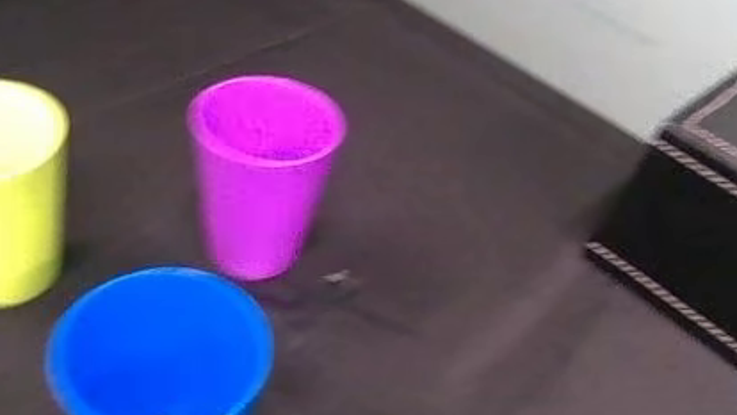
Estimate the distance from the camera to the blue plastic cup at (159,360). Say it as you would aloud.

twenty-six centimetres

Estimate the distance from the camera to the purple plastic cup at (269,134). Say it as you would aloud.

thirty-four centimetres

the purple plastic cup at (269,134) how wide
Say it as you would aloud.

six centimetres

